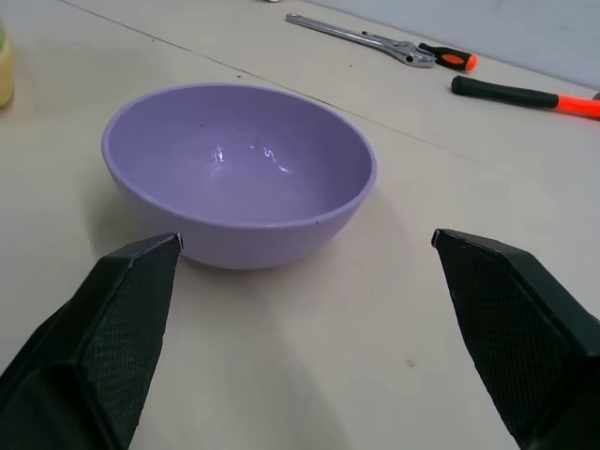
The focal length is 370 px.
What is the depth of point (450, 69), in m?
0.504
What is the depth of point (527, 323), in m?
0.066
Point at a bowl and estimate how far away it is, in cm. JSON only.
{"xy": [239, 170], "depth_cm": 23.6}
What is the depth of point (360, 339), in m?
0.165
